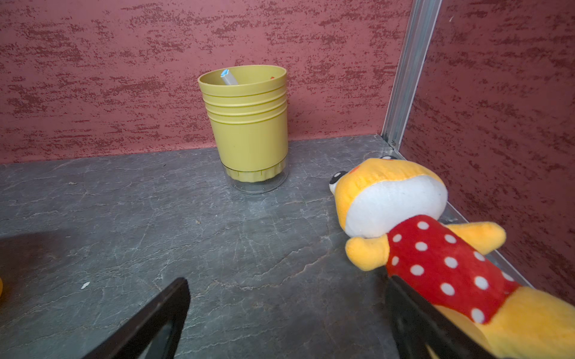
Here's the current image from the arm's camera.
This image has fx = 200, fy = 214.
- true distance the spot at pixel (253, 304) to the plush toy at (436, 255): 16.5 centimeters
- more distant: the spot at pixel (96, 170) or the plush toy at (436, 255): the spot at pixel (96, 170)
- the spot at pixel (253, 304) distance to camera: 19.6 centimeters
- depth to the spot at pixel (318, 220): 27.3 centimeters
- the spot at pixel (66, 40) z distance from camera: 34.9 centimeters
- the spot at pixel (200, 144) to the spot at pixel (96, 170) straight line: 20.0 centimeters
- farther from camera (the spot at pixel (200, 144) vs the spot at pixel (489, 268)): the spot at pixel (200, 144)
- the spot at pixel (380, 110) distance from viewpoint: 46.3 centimeters
